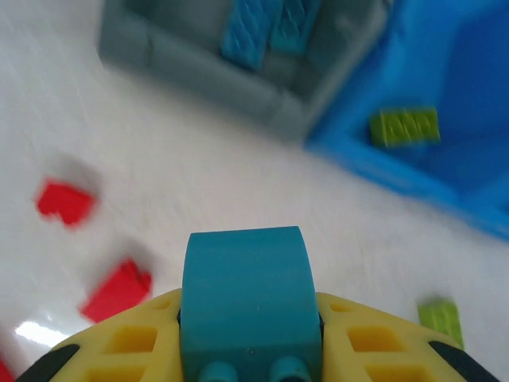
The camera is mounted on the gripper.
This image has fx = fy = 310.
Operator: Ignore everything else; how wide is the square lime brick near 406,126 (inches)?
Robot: About 1.3 inches across.
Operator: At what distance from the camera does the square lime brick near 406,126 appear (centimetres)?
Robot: It's 29.4 centimetres away.
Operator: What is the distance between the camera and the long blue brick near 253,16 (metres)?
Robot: It's about 0.253 metres away.
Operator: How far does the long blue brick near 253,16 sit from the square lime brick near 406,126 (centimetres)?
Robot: Approximately 17.1 centimetres.
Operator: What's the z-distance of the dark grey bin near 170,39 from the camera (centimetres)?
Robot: I'd say 19.9 centimetres.
